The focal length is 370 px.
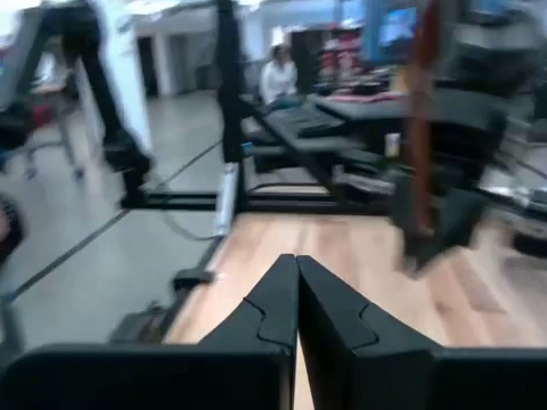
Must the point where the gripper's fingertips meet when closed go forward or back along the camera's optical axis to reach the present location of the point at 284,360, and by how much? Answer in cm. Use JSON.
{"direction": "back", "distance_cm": 7.3}

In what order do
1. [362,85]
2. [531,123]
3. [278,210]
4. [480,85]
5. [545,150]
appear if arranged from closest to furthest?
1. [480,85]
2. [278,210]
3. [362,85]
4. [545,150]
5. [531,123]

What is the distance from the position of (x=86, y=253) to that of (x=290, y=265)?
2650 mm

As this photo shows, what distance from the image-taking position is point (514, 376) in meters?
0.036

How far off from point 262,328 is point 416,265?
0.789 feet

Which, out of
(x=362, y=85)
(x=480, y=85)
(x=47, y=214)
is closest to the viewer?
(x=480, y=85)

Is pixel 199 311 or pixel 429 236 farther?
pixel 199 311

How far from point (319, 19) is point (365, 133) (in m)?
3.536

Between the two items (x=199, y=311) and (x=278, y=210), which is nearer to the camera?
(x=199, y=311)

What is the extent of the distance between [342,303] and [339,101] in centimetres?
126.5

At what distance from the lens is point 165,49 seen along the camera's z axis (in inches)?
200.81

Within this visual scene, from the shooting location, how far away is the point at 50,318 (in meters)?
1.778

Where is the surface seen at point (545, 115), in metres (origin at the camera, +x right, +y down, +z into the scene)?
(3.448, -1.136, 4.787)

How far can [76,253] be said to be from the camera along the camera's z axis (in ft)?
7.920

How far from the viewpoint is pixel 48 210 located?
3.136 m

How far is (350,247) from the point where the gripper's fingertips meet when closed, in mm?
535

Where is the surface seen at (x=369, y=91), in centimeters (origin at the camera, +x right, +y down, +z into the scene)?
(35.8, -42.3, 139.5)

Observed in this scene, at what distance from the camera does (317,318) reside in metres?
0.076

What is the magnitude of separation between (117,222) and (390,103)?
93.34 inches

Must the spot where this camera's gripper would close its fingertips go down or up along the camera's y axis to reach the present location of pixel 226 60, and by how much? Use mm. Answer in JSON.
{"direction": "up", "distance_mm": 279}

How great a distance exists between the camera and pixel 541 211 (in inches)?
10.97

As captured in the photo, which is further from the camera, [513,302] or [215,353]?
[513,302]

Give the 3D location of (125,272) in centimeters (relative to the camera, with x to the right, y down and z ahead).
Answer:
(-87.3, 40.1, 215.6)

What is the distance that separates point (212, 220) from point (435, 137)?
0.665 meters

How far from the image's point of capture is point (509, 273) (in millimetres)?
536

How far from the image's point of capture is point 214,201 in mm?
792

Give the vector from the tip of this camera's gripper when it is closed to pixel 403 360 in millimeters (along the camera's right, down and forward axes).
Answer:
(8, -2, -67)
